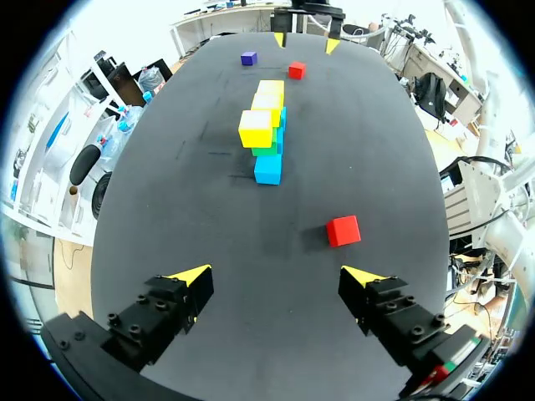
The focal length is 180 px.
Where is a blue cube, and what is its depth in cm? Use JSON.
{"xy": [268, 167], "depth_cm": 20.8}
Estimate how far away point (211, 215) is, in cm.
22.2
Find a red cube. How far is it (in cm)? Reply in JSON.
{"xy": [343, 230], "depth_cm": 18.6}
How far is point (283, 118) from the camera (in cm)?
23.5
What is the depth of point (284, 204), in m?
0.23
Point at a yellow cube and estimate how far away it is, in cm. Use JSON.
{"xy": [255, 129], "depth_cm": 15.7}
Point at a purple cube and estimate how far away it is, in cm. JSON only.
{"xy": [249, 58], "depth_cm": 31.5}
